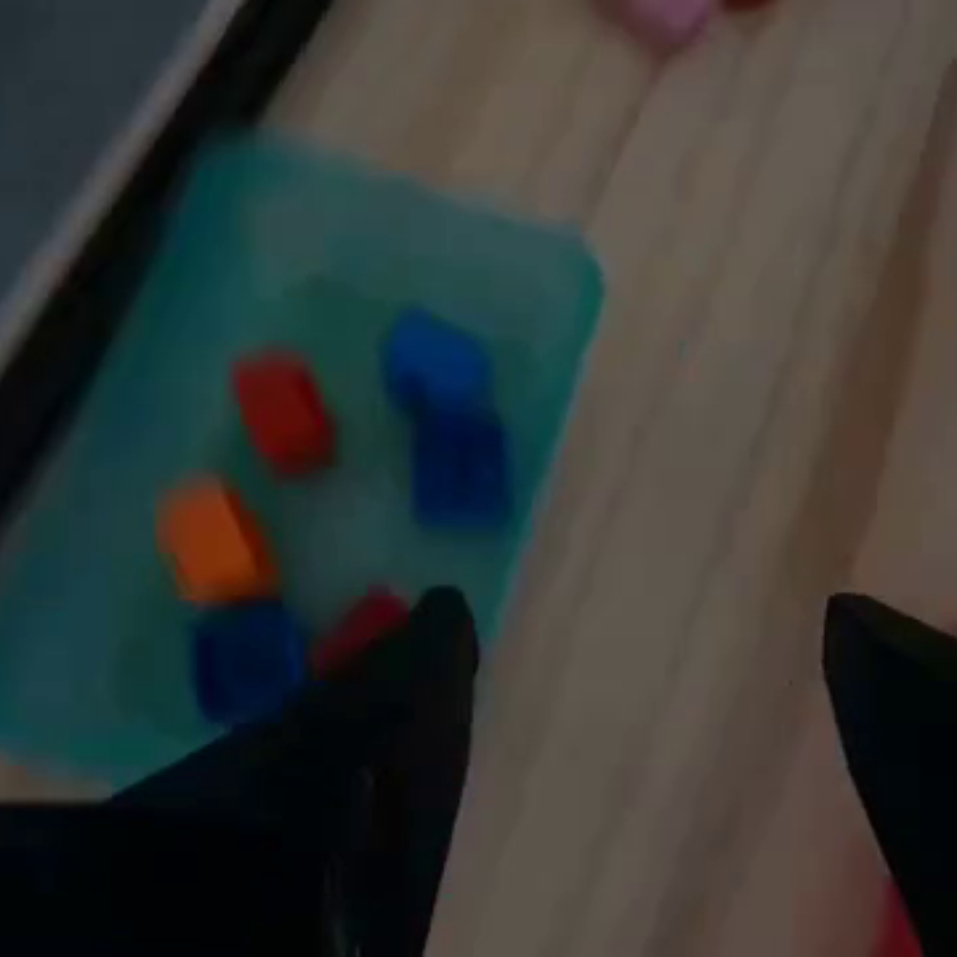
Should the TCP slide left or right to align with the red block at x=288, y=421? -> left
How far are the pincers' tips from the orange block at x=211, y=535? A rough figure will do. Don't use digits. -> nineteen centimetres
